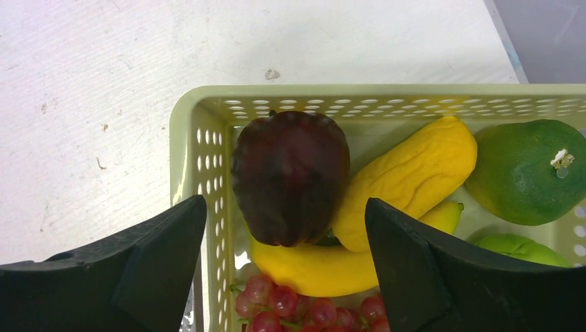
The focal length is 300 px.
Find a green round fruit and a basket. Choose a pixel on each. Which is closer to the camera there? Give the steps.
Green round fruit: at (518, 173), depth ≈ 18.7 cm
Basket: at (206, 110), depth ≈ 16.3 cm
Compare the depths: 16.3 < 18.7
Closer: basket
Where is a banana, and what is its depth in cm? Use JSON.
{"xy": [311, 270], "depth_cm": 19.9}
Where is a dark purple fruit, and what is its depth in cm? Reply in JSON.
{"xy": [290, 167], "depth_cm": 16.1}
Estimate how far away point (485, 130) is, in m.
0.233
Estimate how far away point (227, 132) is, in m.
0.208
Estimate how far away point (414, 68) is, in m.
0.234
